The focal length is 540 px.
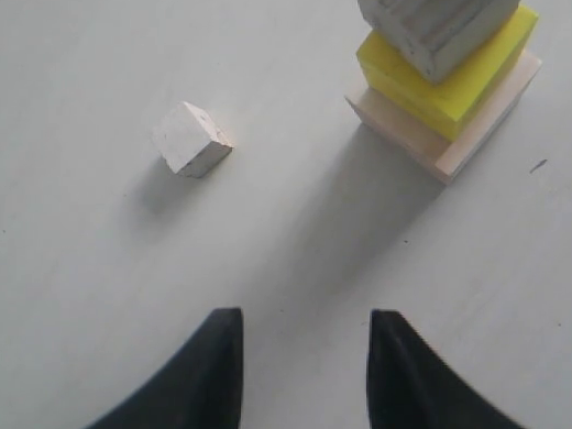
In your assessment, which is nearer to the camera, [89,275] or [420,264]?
[420,264]

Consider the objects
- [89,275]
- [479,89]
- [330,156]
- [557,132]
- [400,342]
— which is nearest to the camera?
[400,342]

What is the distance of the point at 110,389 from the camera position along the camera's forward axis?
1.496ft

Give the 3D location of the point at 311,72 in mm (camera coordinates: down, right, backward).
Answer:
(-109, 20, -413)

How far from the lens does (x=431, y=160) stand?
309 mm

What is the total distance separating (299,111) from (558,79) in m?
0.183

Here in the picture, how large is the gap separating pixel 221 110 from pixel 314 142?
3.19 inches

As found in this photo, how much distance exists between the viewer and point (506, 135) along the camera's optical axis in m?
0.373

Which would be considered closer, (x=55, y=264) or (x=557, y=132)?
(x=557, y=132)

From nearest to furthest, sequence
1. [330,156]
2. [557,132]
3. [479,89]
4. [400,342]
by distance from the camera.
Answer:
[400,342] < [479,89] < [557,132] < [330,156]

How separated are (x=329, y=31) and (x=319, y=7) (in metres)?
0.021

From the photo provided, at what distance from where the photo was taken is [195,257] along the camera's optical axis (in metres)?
0.437

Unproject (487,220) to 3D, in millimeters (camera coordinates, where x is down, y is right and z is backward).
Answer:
(4, 141, -375)

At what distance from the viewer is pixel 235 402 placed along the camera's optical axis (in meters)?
0.119

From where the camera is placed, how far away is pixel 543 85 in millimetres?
367

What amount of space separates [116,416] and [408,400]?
4.5 centimetres

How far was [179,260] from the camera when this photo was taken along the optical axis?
441 mm

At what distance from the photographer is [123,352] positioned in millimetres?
453

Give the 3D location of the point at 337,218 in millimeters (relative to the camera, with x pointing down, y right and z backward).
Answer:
(3, 39, -405)

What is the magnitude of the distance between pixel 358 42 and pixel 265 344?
0.240m

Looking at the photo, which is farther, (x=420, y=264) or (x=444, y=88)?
(x=420, y=264)

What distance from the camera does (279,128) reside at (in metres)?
0.420

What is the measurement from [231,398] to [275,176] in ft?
1.031
